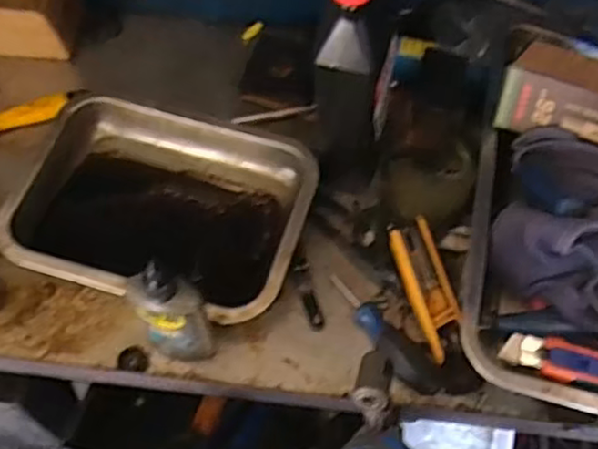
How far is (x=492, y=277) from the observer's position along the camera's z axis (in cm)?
51.3

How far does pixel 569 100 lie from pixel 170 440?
0.579 m

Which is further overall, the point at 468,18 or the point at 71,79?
the point at 71,79

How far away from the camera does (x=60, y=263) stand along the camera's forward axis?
601mm

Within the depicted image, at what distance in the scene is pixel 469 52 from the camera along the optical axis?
0.680m

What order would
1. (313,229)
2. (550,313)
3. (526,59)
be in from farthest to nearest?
(313,229) → (526,59) → (550,313)

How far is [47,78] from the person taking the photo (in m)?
0.766

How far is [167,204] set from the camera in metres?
0.667

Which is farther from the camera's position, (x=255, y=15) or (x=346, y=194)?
(x=255, y=15)

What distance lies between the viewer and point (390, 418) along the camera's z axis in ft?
1.688

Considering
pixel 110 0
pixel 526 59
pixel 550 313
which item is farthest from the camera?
pixel 110 0

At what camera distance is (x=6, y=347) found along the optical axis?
1.957ft

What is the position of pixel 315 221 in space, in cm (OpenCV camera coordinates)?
(1.6, -0.3, 64.3)

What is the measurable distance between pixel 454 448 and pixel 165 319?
863 mm

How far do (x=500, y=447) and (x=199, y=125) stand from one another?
849 millimetres

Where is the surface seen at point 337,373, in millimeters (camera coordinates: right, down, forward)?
(33, 128, 581)

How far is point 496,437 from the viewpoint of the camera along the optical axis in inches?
48.01

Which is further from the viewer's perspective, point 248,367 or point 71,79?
point 71,79

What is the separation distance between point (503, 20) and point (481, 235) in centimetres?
26.5

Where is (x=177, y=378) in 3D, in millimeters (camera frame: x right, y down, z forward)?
(-101, 129, 581)

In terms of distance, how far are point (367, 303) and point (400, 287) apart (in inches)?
1.49

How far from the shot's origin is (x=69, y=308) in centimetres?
61.5

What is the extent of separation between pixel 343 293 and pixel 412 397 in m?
0.113
